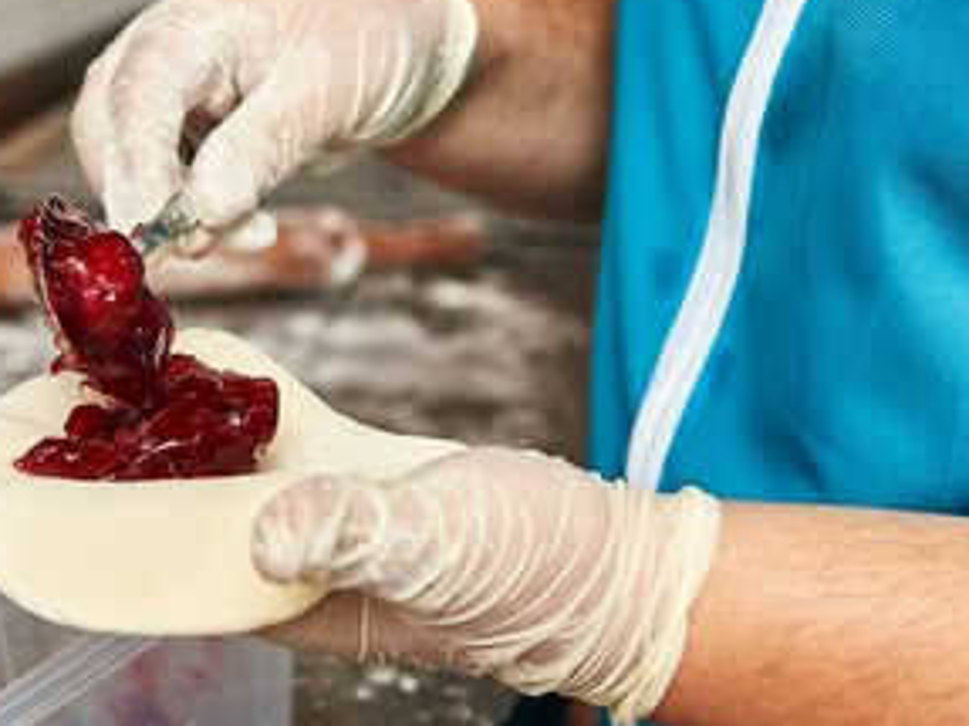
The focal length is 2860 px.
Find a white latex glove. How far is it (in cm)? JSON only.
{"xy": [498, 572], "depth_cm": 89.3}
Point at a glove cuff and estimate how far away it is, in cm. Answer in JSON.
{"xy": [673, 599], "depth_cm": 91.4}
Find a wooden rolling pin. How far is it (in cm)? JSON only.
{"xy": [211, 275], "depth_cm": 169.2}
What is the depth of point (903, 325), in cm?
98.2
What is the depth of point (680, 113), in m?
1.127
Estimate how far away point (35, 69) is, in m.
2.148
